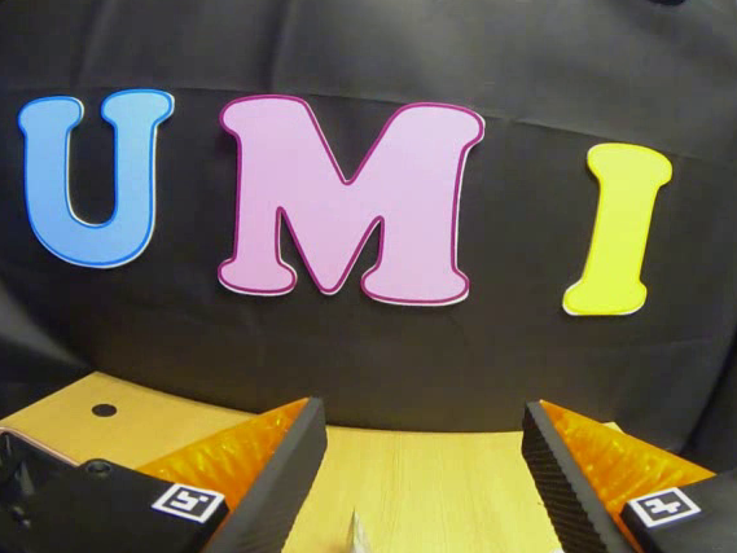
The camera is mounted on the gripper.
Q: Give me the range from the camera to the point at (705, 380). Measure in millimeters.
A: approx. 649 mm
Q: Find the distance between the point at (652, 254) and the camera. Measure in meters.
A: approx. 0.572 m
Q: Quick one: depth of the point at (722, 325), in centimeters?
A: approx. 61.2 cm
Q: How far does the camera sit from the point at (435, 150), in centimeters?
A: approx. 52.5 cm
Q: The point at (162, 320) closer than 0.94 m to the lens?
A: yep
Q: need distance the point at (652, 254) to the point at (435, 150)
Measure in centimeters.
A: approx. 41.5 cm
